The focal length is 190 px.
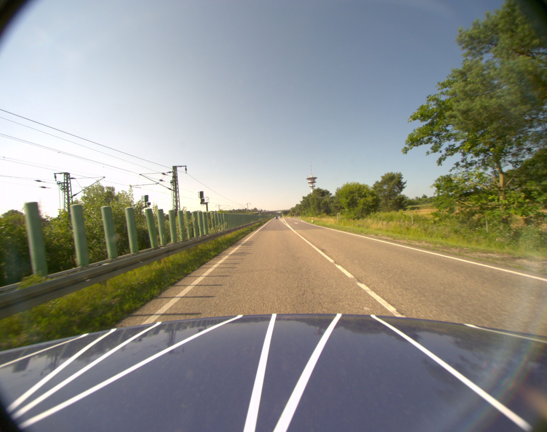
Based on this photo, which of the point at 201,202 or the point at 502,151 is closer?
the point at 502,151

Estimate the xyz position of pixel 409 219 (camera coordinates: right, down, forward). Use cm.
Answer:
(1089, 8, 1552)

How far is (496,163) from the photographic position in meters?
7.72

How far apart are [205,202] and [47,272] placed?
32024 mm

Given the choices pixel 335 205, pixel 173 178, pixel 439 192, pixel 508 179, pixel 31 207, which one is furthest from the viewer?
pixel 31 207

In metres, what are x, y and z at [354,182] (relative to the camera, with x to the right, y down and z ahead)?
(9.97, -4.47, 23.91)

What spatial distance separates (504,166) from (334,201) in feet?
219

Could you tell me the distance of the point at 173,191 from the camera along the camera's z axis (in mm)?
23721

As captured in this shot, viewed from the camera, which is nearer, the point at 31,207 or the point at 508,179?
the point at 508,179

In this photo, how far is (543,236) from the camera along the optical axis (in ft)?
22.7

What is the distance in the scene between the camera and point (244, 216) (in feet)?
75.4

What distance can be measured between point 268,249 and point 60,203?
2905cm

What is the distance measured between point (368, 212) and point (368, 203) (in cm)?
111

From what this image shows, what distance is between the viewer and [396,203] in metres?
75.6

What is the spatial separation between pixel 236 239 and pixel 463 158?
14.1 meters

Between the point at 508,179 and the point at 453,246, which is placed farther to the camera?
the point at 508,179

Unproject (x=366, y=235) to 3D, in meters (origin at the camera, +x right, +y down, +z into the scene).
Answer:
(6.00, 1.16, 12.53)

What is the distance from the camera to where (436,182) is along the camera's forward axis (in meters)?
11.6

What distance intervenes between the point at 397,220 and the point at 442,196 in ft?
14.8

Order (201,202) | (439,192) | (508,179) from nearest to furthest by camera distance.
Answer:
(508,179) → (439,192) → (201,202)

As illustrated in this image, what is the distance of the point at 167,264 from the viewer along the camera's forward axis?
6.40 meters

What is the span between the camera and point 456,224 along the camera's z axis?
11859 mm

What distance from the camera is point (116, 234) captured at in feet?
24.8
